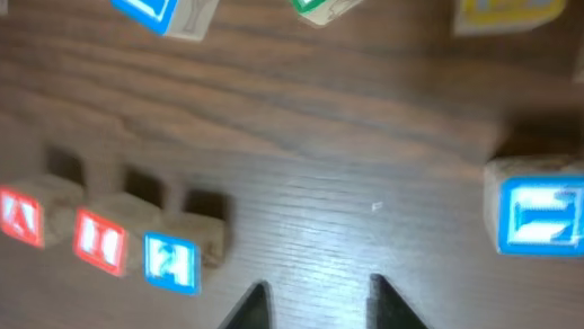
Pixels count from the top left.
Input: hey which is further back, point (583, 152) or point (46, 170)
Reply in plain English.
Output: Of the two, point (583, 152) and point (46, 170), the farther is point (46, 170).
